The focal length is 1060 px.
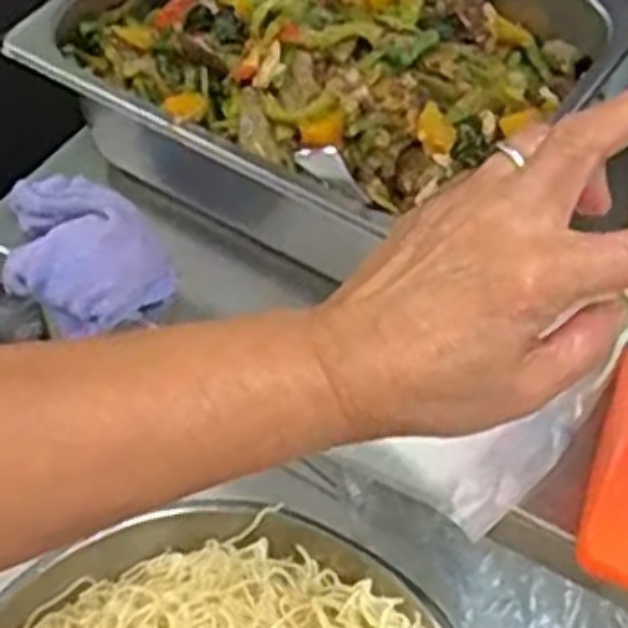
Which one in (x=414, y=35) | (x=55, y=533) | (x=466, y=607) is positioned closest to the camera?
(x=55, y=533)

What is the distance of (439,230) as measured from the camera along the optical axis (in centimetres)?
36.4

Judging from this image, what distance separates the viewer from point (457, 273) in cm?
35.1

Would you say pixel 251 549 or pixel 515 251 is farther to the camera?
pixel 251 549

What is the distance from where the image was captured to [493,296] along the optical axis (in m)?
0.344

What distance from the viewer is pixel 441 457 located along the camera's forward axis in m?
0.555

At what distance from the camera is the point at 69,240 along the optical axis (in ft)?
2.046

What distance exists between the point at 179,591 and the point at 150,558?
0.047 meters

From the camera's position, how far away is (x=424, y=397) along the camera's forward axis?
35.1 centimetres

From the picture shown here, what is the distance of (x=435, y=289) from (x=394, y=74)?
34.5 cm

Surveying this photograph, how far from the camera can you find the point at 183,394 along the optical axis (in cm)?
33.8

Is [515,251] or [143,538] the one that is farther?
[143,538]

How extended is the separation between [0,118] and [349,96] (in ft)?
1.517

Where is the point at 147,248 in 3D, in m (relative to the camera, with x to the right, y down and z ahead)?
(-0.100, -0.040, 0.635)

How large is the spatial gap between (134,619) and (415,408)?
294 mm

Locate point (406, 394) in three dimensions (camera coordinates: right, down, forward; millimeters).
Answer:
(31, 27, 350)

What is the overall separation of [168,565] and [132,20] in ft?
1.181

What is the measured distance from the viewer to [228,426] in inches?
13.43

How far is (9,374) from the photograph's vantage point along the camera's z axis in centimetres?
32.7

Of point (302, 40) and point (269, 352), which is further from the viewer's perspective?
point (302, 40)

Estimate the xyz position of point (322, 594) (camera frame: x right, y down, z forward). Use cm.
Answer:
(0.5, 15.9, 59.9)

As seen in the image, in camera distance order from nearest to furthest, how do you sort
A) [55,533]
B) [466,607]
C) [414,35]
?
[55,533] → [466,607] → [414,35]
